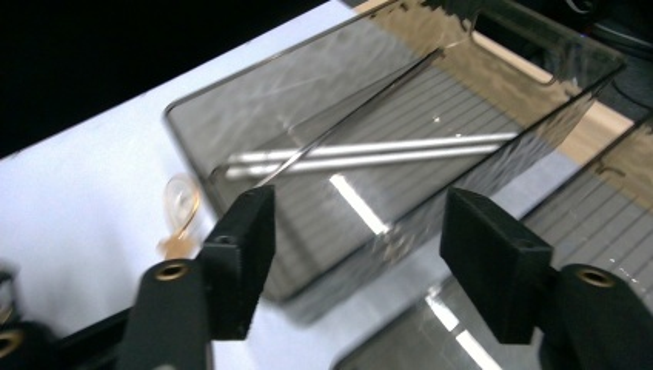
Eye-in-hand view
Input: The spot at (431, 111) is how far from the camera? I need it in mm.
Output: 291
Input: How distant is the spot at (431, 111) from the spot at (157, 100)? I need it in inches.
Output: 10.5
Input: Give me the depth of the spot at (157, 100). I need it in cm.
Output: 33.7
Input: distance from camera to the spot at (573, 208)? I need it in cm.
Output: 23.7
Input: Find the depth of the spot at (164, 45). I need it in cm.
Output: 37.5
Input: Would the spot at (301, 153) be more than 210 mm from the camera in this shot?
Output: yes
